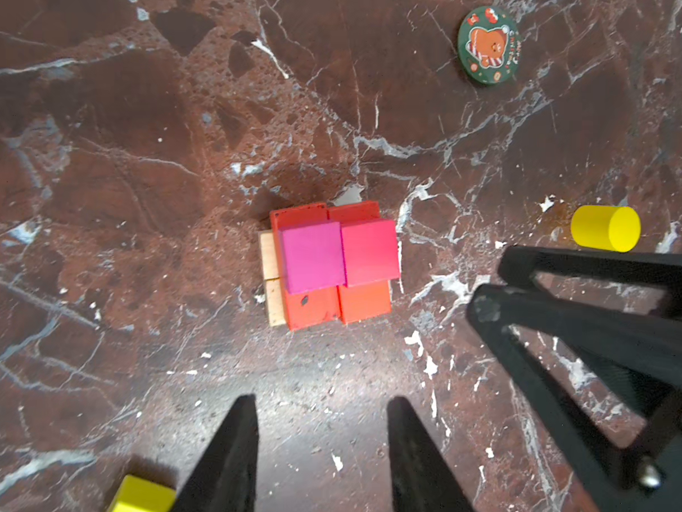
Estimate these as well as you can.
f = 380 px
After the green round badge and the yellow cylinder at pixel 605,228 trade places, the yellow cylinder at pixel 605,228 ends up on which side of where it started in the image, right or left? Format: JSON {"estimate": "left"}
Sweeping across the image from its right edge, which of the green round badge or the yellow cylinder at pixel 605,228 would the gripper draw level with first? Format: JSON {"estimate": "the yellow cylinder"}
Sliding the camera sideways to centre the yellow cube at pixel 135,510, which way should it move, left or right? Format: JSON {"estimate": "left"}
